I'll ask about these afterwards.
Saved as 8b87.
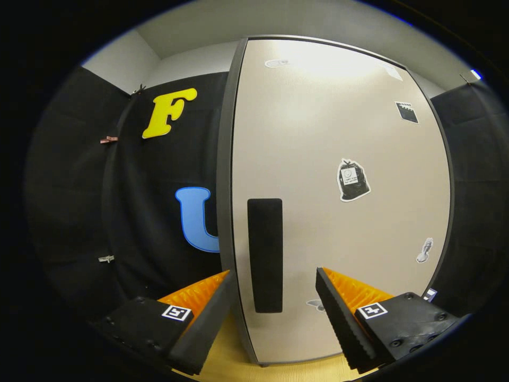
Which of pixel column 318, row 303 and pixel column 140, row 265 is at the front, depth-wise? pixel column 318, row 303
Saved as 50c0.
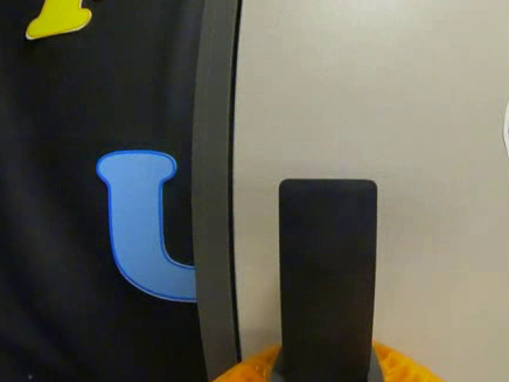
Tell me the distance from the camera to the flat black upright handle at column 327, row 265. 11.5 centimeters
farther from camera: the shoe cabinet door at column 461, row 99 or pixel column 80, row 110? pixel column 80, row 110
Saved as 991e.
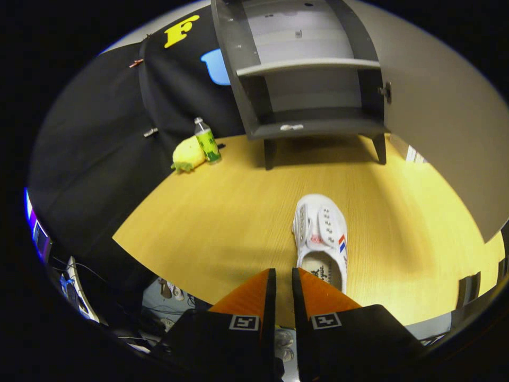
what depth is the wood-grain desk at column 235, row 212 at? 41.2 centimeters
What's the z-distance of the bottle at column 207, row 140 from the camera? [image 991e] 59.0 centimeters
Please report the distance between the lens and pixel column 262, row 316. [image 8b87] 17.3 centimeters
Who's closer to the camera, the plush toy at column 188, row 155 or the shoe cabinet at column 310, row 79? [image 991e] the shoe cabinet
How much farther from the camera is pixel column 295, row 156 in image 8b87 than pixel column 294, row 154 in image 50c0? 2.6 centimeters
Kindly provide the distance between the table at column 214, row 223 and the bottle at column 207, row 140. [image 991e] 35.4 centimeters
